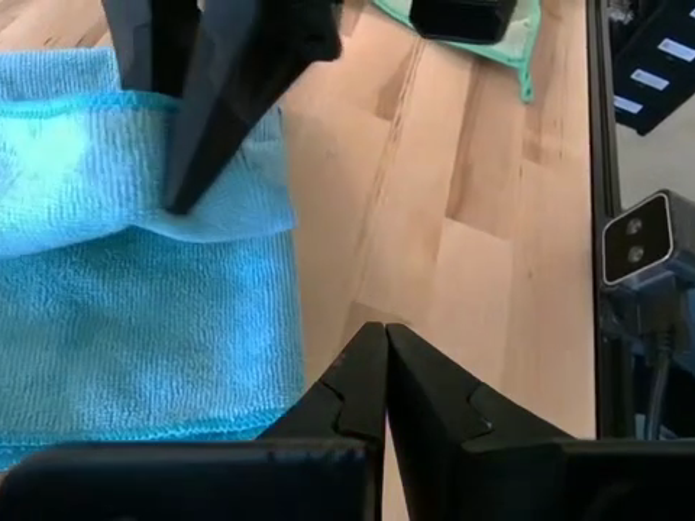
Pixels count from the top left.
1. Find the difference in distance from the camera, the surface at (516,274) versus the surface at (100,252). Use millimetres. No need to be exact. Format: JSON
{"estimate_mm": 66}
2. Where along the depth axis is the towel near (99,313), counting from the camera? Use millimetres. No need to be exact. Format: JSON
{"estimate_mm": 187}
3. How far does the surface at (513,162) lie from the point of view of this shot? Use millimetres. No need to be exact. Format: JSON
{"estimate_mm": 306}
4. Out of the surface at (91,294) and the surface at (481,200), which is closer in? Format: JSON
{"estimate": "surface at (91,294)"}
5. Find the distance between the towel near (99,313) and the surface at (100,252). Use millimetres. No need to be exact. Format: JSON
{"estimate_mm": 27}
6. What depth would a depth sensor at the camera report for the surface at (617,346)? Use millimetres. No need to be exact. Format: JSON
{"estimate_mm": 257}
